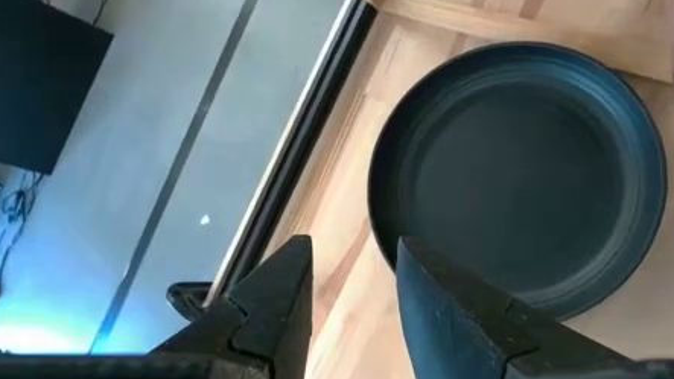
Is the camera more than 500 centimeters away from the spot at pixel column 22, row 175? no
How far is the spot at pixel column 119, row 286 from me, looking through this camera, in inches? about 80.8 inches
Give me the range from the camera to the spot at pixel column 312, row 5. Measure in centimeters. about 168.4 centimeters
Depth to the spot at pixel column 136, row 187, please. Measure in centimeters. about 211.0 centimeters
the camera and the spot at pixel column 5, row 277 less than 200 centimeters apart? no
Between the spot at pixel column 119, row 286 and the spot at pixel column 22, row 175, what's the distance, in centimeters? about 130.8 centimeters
